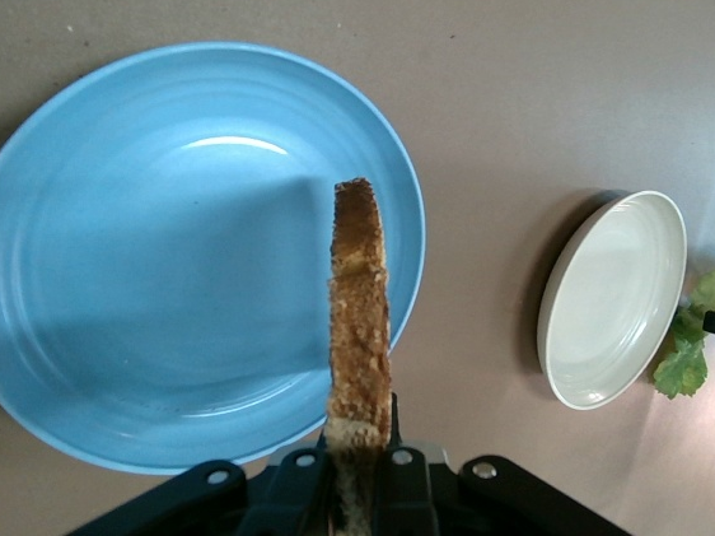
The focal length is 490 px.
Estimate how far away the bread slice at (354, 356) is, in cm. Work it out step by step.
Physical size ≈ 1.4 cm
Opposite edges: (330, 356), (387, 358)
Apparent size = √((387 - 330)² + (358 - 356)²) = 57 px
Distance from the camera = focal length × physical size / apparent size = 490 × 1.4 / 57 = 12.0 cm
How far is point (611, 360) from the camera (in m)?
0.47
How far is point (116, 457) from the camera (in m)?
0.21
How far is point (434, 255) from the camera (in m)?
0.32
